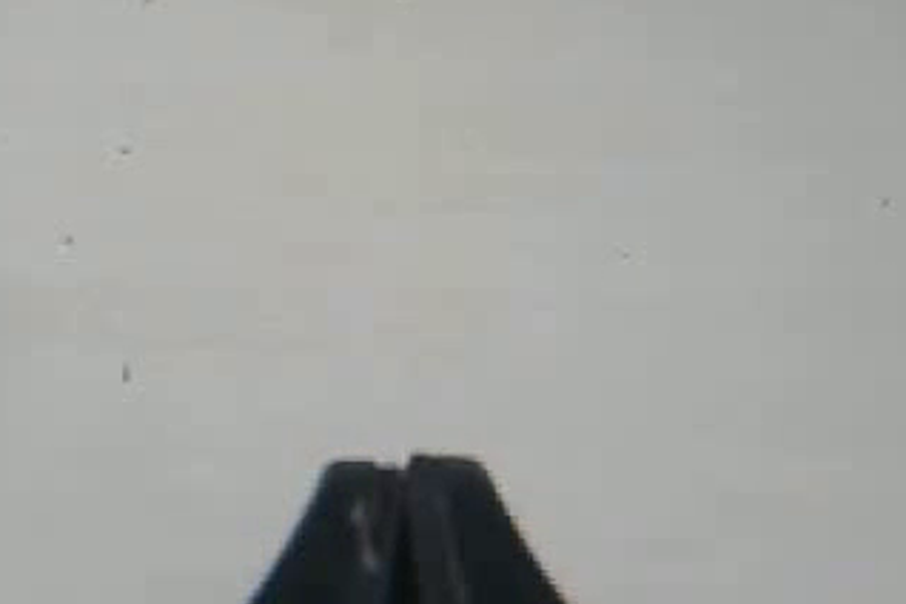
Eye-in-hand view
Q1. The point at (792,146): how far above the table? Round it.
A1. Its height is 0 inches.

